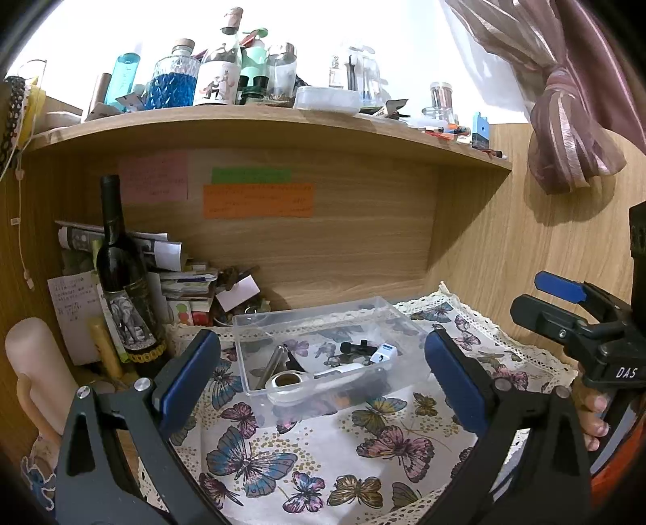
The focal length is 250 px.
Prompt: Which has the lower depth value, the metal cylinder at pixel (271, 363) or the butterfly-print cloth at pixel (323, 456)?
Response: That's the butterfly-print cloth.

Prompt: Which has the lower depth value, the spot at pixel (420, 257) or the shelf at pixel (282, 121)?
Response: That's the shelf at pixel (282, 121).

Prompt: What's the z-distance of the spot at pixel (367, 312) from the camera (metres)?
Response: The spot at pixel (367, 312) sits about 0.455m away.

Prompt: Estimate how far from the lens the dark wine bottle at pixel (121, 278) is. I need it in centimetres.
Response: 21.7cm or so.

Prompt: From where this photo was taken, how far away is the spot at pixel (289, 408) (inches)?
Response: Maybe 9.5in.

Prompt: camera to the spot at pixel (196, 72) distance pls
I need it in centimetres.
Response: 20.1cm or so.

